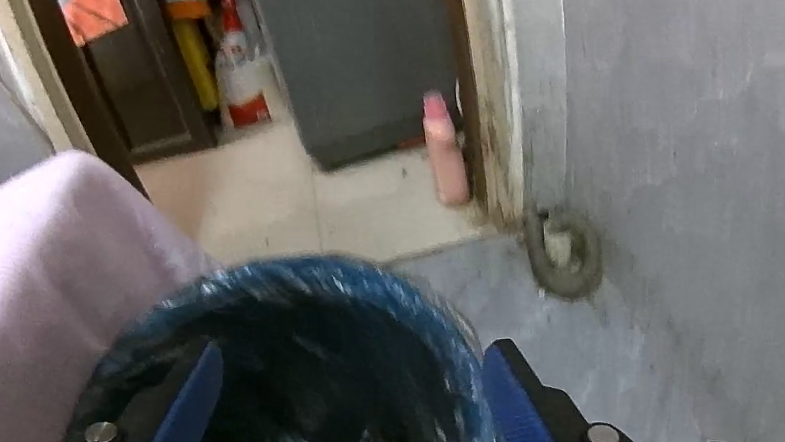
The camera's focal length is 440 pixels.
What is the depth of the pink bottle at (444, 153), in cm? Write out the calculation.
Actual span ≈ 23.8 cm
Opposite edges: (431, 91), (456, 205)
Apparent span = √((456 − 431)² + (205 − 91)²) = 117 px
Depth = focal length × actual span ÷ apparent span = 440 × 23.8 ÷ 117 = 89.5 cm
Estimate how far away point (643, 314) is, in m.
0.554
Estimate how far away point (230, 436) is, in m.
0.374
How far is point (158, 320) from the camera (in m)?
0.300
